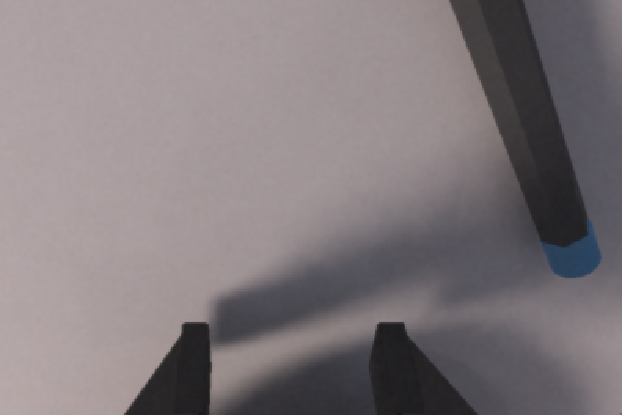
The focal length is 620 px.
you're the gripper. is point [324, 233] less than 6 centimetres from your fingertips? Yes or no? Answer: yes
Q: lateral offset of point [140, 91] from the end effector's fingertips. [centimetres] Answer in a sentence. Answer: The lateral move that lines the hand up with point [140, 91] is 3.0 centimetres to the left.
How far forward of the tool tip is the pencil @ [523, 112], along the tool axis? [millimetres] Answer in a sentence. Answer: Ignoring sideways offset, the pencil @ [523, 112] is ahead of the fingertips along the approach axis by 9 millimetres.
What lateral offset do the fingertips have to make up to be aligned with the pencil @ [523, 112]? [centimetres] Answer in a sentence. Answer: The side offset from the fingertips to the pencil @ [523, 112] works out to 3.9 centimetres to the right.
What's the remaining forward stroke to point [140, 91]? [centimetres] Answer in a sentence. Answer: Along the gripper's pointing direction, point [140, 91] lies ahead of the fingertips by 0.8 centimetres.
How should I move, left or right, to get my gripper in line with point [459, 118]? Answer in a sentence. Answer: Relative to my fingers, point [459, 118] is on my right.
